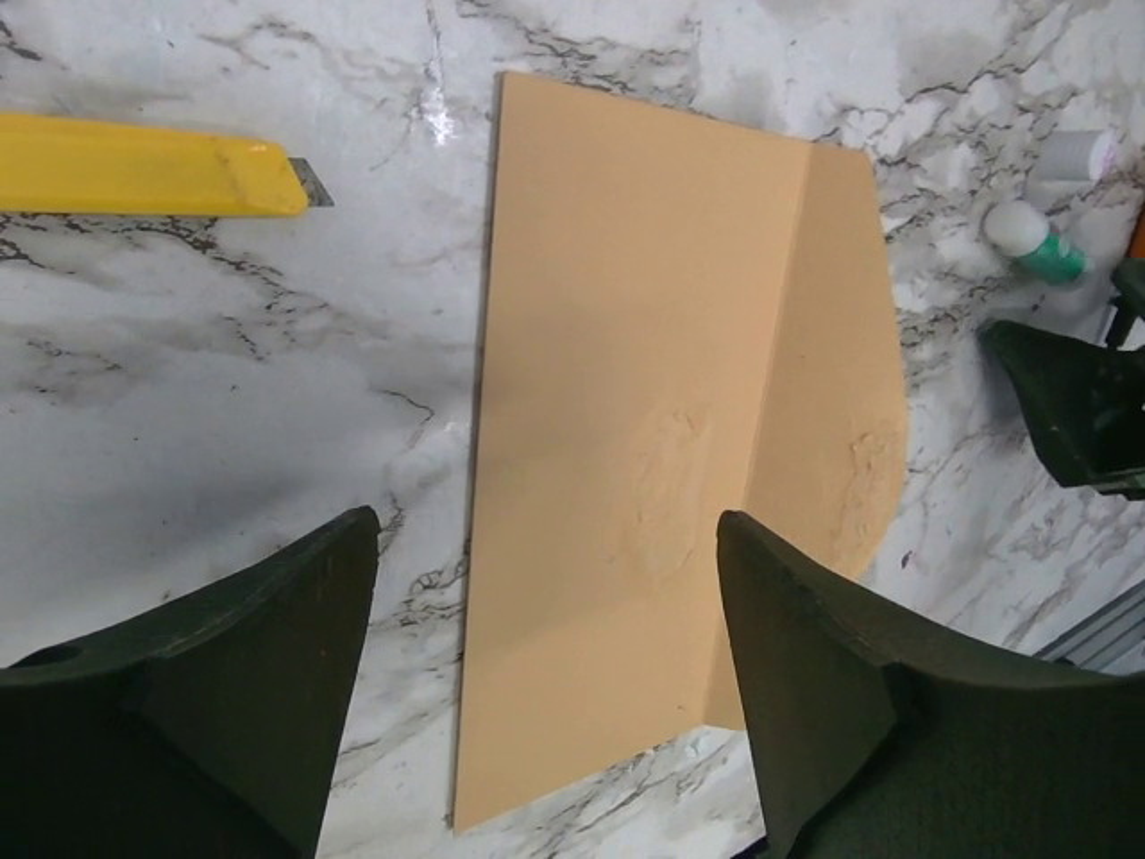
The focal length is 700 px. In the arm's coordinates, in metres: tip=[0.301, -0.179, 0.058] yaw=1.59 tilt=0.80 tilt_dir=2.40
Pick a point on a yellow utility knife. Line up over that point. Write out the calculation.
Yellow utility knife: pixel (65, 165)
Going straight down, the gripper lands at: (456, 466)
Error right in the picture ~ -0.071 m
Error up in the picture ~ 0.071 m
Picture right, in the arm's axes = (cos(yaw), sin(yaw)) = (cos(1.59), sin(1.59)) = (-0.019, 1.000)
Picture up, in the arm's axes = (-sin(yaw), cos(yaw)) = (-1.000, -0.019)
Move = error right * picture right + error up * picture up = -0.071 * (-0.019, 1.000) + 0.071 * (-1.000, -0.019) = (-0.070, -0.072) m
Goal = tip + move = (0.301, -0.179) + (-0.070, -0.072) = (0.231, -0.251) m
Length of the move = sqrt((-0.070)**2 + (-0.072)**2) = 0.100 m
Already lined up (within 0.02 m)? 0.100 >= 0.02, so no
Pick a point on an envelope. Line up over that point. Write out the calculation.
Envelope: pixel (693, 362)
Going straight down, the gripper lands at: (456, 466)
Error right in the picture ~ 0.080 m
Error up in the picture ~ 0.017 m
Picture right, in the arm's axes = (cos(yaw), sin(yaw)) = (cos(1.59), sin(1.59)) = (-0.019, 1.000)
Picture up, in the arm's axes = (-sin(yaw), cos(yaw)) = (-1.000, -0.019)
Move = error right * picture right + error up * picture up = 0.080 * (-0.019, 1.000) + 0.017 * (-1.000, -0.019) = (-0.019, 0.080) m
Goal = tip + move = (0.301, -0.179) + (-0.019, 0.080) = (0.282, -0.099) m
Length of the move = sqrt((-0.019)**2 + 0.080**2) = 0.082 m
Already lined up (within 0.02 m)? 0.082 >= 0.02, so no
